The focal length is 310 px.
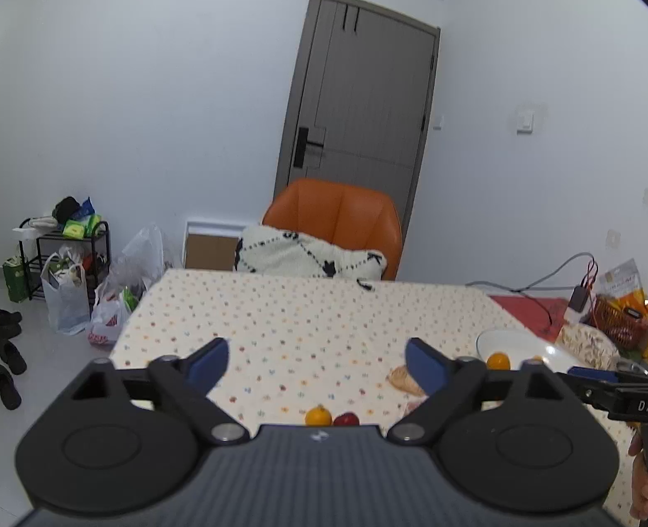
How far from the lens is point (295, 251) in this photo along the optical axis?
95.2 centimetres

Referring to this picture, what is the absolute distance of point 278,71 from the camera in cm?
149.0

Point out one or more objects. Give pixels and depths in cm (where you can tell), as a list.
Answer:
- snack basket (617, 319)
- orange chair (335, 215): 108.9 cm
- rack (72, 237): 128.0 cm
- small red fruit (346, 419)

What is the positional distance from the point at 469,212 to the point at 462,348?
3.816 feet

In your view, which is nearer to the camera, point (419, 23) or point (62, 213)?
point (62, 213)

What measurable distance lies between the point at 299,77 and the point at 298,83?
36 millimetres

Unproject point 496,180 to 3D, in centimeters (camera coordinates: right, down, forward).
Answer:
(79.5, -38.4, 123.2)

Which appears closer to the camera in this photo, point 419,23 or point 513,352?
point 513,352

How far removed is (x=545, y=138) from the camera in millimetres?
930

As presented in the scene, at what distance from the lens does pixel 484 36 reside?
1.173 metres

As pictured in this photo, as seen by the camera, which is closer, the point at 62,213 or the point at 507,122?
the point at 507,122

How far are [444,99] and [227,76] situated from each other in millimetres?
1278

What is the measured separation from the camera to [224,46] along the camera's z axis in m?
1.354

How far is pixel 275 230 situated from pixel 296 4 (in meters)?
1.469

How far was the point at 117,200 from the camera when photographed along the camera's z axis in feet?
4.925

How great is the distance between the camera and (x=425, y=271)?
177.1cm

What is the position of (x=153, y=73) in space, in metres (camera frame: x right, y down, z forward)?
(-0.958, -1.079, 1.302)

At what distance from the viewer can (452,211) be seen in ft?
5.092
